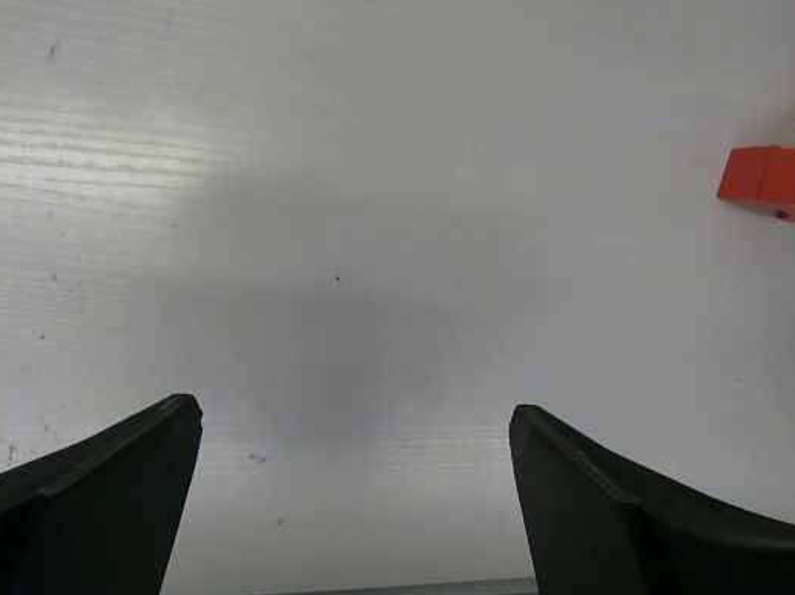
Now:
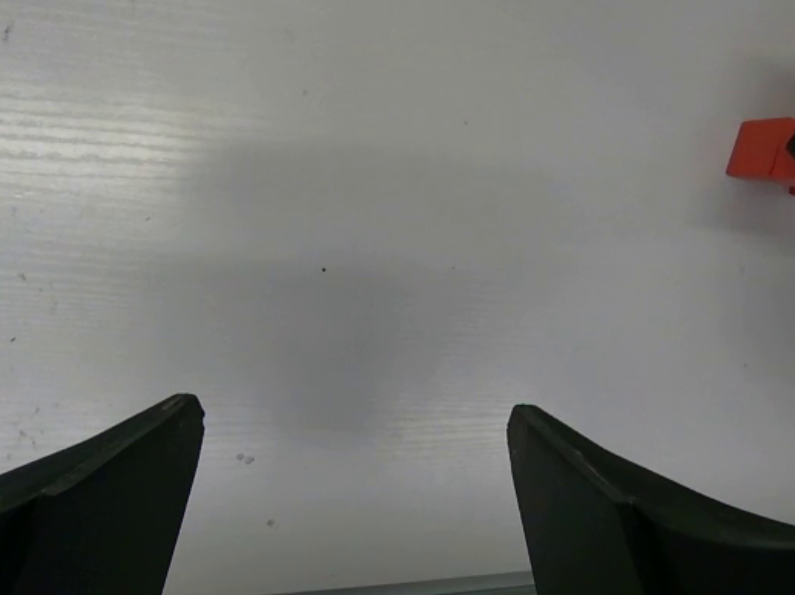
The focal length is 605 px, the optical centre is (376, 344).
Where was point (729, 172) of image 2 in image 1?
[720, 195]
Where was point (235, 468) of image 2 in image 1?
[247, 468]
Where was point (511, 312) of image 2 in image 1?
[515, 323]
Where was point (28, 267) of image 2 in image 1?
[60, 269]
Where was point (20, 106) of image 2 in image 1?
[61, 118]
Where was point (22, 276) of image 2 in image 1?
[54, 277]
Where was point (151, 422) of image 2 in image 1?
on the gripper
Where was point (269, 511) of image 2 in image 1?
[279, 511]
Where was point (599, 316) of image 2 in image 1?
[598, 330]
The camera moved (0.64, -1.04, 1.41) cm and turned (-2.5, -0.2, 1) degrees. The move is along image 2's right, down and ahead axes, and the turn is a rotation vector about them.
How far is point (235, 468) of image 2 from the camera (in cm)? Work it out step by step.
Match in image 1: (247, 468)
Lens distortion: small
With the camera's turn undone = (247, 468) rotated by (2.5, 0.2, -1) degrees = (252, 443)
Shift in y = 443 - 468 = -25 px
Pixels from centre = 443 - 344 = 99 px
Depth = (focal length * move down - pixels from centre * move ahead) / shift = (605 * (-1.04) - 99 * 1.41) / (-25) = (-629.2 - 139.59) / (-25) = -768.79 / (-25) = 30.8 cm
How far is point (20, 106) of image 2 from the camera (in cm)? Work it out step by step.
Match in image 1: (61, 118)
Lens distortion: small
With the camera's turn undone = (61, 118) rotated by (2.5, 0.2, -1) degrees = (54, 94)
Shift in x = 54 - 20 = 34 px
Pixels from centre = 54 - 376 = -322 px
Depth = (focal length * move right - pixels from centre * move ahead) / shift = (605 * 0.64 - (-322) * 1.41) / 34 = (387.2 - (-454.02)) / 34 = 841.22 / 34 = 24.7 cm
